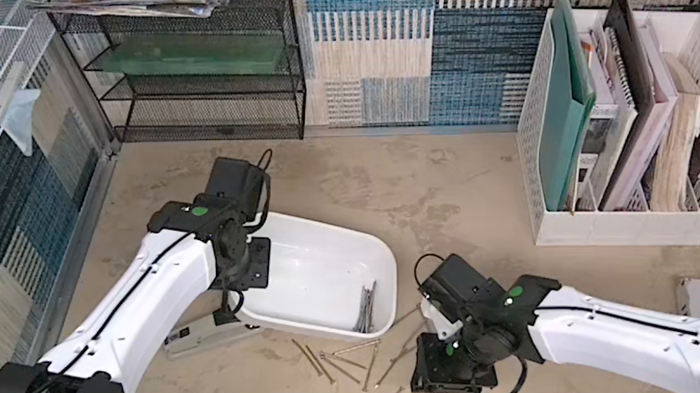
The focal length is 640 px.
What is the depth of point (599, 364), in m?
0.578
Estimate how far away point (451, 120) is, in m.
1.264
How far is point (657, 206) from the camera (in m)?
0.988
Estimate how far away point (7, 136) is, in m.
0.770
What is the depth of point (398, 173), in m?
1.163
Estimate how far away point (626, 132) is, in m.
0.879
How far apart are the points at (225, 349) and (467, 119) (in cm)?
63.5
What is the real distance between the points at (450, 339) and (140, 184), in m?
0.686
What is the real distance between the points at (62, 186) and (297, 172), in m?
0.410
